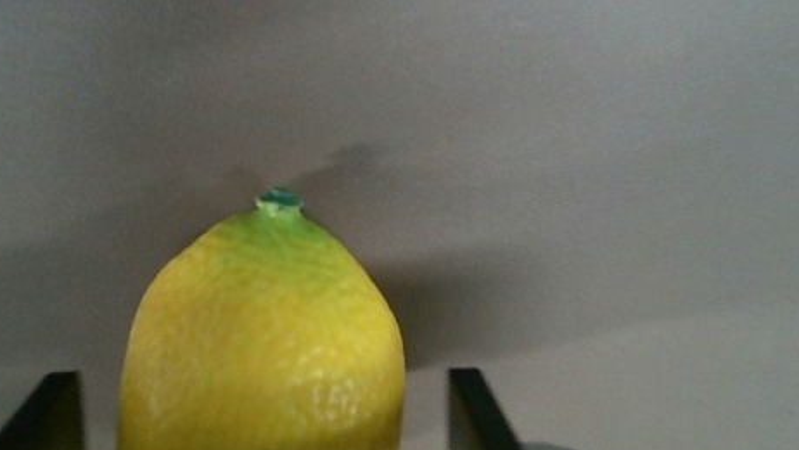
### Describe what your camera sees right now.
A yellow lemon with a green tip sits on a plain grey surface, with the dark tips of my gripper at the bottom of the view.

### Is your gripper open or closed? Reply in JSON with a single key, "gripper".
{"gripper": "open"}

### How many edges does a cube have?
A cube has 12 edges.

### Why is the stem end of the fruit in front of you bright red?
It isn't red; it's green.

### Give the straight-line distance between the lemon @ (262, 390) and the tool tip.
1.8 inches.

